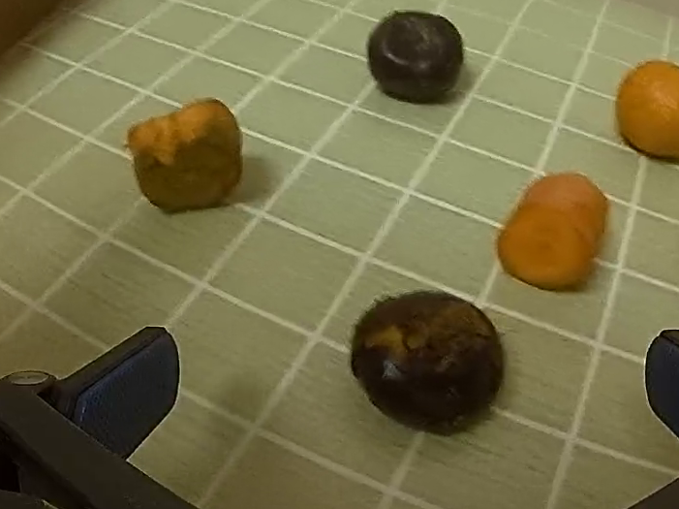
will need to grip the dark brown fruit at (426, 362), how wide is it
Maybe 0.041m.
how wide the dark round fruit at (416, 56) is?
0.039m or so.
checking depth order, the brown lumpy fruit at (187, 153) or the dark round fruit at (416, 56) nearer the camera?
I'd say the brown lumpy fruit.
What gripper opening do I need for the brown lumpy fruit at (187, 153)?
0.036m
